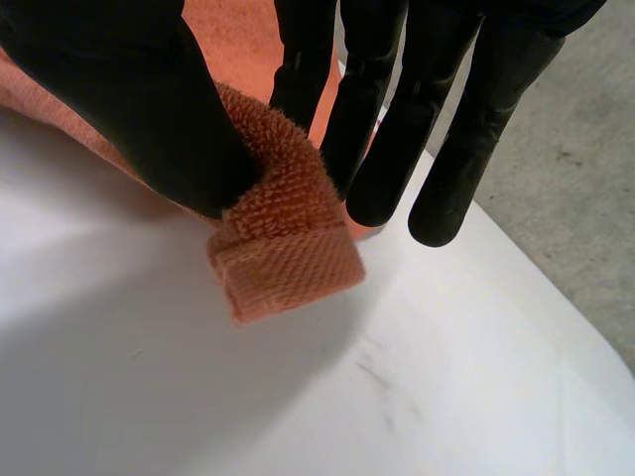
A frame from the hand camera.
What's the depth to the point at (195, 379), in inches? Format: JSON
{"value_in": 4.8}

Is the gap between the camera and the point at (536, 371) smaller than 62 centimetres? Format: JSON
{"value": true}

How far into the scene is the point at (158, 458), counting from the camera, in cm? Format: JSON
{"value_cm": 10.1}

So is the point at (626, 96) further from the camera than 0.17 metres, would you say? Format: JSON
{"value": true}

